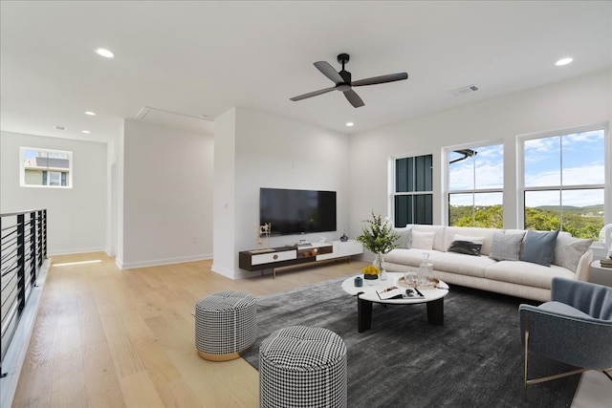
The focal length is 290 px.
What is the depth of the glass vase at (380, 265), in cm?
338.2
